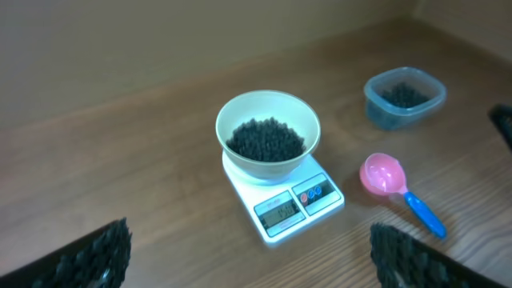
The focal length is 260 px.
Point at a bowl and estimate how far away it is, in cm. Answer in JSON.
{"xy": [262, 104], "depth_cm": 48.5}
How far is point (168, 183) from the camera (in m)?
0.460
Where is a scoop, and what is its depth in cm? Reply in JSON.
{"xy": [381, 171], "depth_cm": 46.8}
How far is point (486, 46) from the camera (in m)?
0.777
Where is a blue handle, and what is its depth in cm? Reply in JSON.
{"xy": [417, 204], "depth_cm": 41.4}
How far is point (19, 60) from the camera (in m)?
0.471
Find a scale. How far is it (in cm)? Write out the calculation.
Position in the image: (289, 202)
Edges: (243, 202), (316, 161)
Size in the image = sqrt((316 - 243)^2 + (202 - 161)^2) = 84 px
True size: about 14.9 cm
Depth = focal length * true size / size in the image = 260 * 14.9 / 84 = 46.1 cm
